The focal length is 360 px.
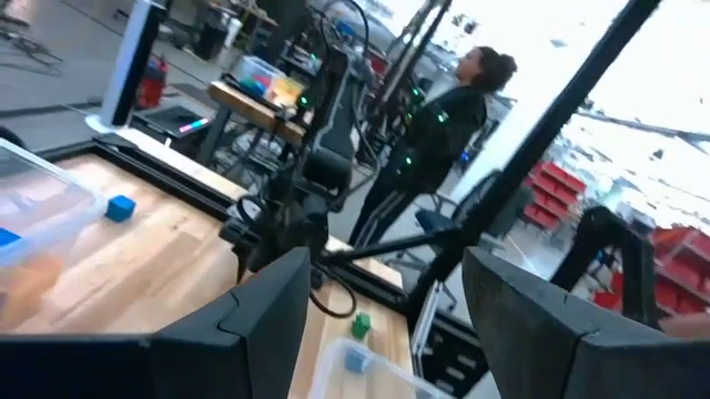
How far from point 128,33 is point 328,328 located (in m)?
2.638

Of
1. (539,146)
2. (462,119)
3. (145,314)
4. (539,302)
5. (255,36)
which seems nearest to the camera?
(539,302)

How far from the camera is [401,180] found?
2.102 m

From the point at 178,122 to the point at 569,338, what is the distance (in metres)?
2.146

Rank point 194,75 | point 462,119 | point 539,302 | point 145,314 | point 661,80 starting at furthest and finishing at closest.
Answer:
point 194,75, point 661,80, point 462,119, point 145,314, point 539,302

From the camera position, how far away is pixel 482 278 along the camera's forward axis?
92mm

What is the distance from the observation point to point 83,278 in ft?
1.515

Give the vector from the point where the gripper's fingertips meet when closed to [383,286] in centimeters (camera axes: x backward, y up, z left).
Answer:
(-72.4, -17.5, -5.0)

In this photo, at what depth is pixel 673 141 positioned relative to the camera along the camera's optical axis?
380.5cm

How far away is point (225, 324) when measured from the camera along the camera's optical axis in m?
0.061

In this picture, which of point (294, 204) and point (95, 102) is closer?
point (294, 204)

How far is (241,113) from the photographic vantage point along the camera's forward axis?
5.741 feet

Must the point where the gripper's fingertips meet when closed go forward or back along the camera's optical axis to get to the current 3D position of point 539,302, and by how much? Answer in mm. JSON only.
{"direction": "back", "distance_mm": 39}

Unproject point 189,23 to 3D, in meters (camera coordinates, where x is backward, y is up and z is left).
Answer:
(-5.202, 2.615, 2.455)

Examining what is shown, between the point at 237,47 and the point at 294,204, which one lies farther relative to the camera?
the point at 237,47

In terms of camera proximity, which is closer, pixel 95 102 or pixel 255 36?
pixel 95 102

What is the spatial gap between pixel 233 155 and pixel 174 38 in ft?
11.955

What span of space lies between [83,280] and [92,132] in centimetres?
254.9

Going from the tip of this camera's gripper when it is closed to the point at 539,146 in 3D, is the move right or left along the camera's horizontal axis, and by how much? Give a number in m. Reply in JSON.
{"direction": "right", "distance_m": 0.307}

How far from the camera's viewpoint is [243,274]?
59.9cm

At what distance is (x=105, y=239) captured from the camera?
1.758ft

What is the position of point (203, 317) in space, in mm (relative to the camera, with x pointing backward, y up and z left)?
(-64, -20, 27)

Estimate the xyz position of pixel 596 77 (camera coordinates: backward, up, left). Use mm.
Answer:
(-583, 206, -391)

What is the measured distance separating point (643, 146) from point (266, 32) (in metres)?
4.911

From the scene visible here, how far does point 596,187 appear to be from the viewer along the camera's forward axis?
14.174 feet

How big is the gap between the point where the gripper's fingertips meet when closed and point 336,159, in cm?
41.3

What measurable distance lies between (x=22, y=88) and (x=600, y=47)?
3345mm
